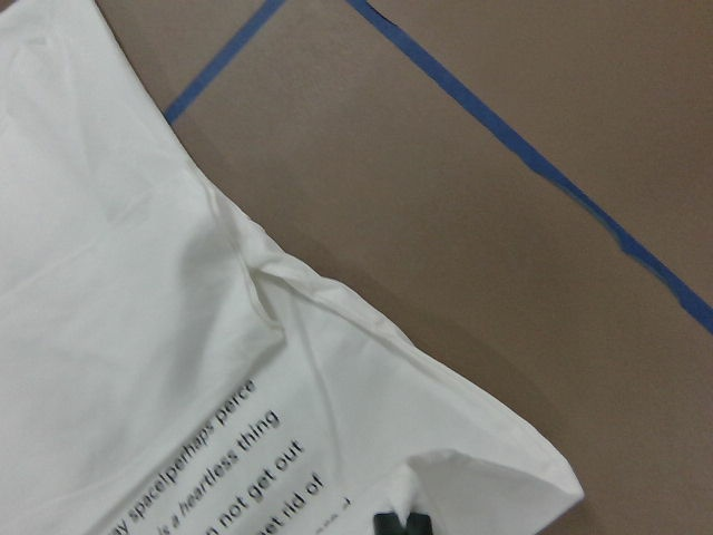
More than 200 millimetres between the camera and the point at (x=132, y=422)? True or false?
True.
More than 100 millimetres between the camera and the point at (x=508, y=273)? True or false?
True.
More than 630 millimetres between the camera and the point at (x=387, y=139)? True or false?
False.
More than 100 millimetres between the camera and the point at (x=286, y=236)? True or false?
True.
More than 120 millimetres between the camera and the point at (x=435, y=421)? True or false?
True.
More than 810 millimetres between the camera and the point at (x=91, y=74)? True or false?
False.
